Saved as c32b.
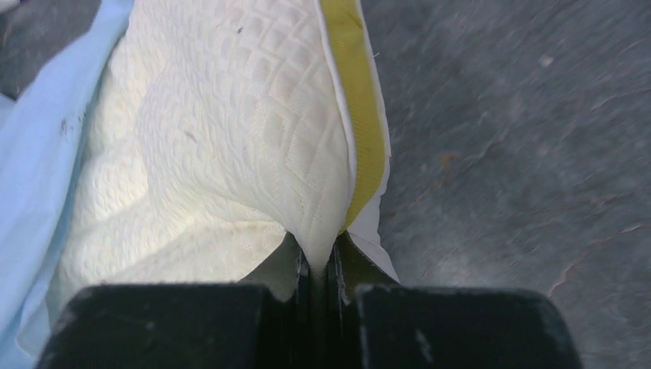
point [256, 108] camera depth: 126 mm
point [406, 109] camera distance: 326 mm
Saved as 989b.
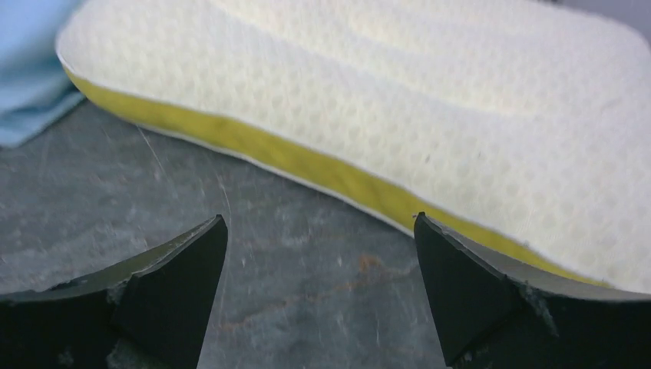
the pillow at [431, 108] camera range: 252 mm
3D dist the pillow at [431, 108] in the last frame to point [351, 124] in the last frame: 66 mm
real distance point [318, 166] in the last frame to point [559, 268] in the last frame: 161 mm
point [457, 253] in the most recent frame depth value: 103 mm
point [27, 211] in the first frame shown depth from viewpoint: 279 mm
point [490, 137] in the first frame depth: 301 mm
